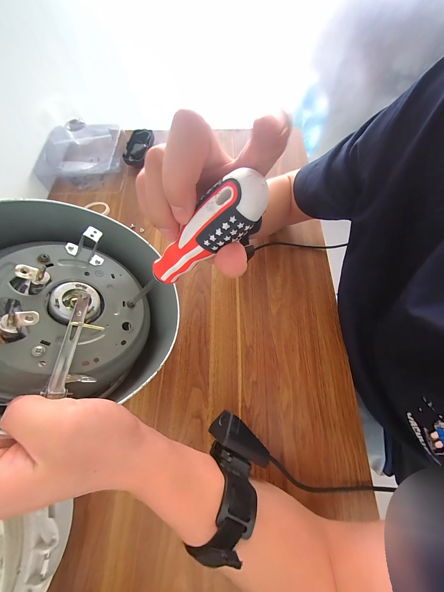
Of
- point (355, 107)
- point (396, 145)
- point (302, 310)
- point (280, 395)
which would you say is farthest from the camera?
point (355, 107)

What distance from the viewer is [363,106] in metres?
1.072

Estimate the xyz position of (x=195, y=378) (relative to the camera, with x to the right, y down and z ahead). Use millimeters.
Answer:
(-42, 131, 329)

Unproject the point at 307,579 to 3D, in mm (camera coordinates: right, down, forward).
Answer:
(71, 235, 172)

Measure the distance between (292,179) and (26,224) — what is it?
0.369 metres

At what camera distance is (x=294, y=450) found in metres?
0.294

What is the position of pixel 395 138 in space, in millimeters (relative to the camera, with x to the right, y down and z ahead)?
(170, -154, 203)

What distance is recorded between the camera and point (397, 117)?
7.86 inches

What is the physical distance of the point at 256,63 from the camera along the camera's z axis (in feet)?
2.313

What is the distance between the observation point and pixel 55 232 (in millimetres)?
229

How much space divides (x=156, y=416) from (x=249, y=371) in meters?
0.157

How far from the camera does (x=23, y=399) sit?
13.5 cm

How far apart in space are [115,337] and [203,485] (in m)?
0.156

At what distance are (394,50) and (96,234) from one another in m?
1.456

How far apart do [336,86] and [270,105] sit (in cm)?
31.4

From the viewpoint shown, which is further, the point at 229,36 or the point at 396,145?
the point at 229,36

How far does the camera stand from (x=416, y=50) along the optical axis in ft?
2.931

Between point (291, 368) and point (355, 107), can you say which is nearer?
point (291, 368)

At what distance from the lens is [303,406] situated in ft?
1.031

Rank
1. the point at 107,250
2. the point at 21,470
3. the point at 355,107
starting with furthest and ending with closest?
the point at 355,107 → the point at 107,250 → the point at 21,470

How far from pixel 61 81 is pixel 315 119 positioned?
1.135m

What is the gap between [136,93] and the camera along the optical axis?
553 mm
